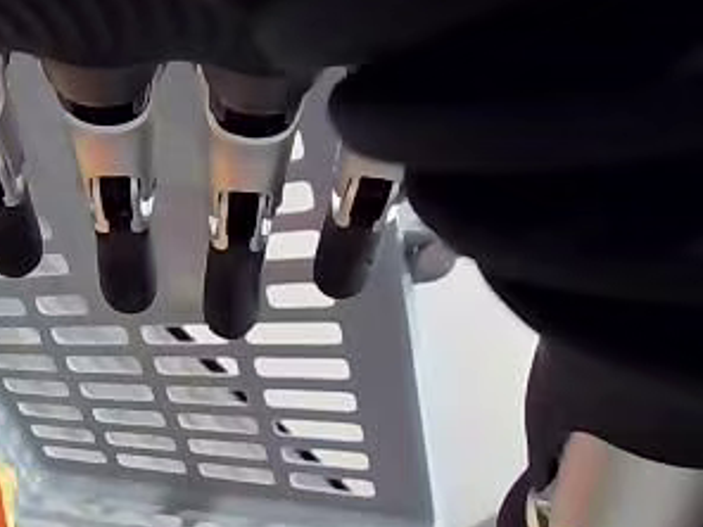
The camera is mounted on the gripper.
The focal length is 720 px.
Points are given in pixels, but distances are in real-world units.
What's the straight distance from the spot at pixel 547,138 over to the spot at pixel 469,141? ~1.0 cm.
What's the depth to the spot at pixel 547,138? ~8.7 cm.
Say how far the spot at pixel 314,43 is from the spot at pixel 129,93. ~4.8 cm.
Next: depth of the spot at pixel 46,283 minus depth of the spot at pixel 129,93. ~15.5 cm.
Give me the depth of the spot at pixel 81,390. ~31.0 cm.
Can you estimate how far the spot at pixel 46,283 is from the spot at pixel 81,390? ~5.6 cm.
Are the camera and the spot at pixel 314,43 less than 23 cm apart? Yes.
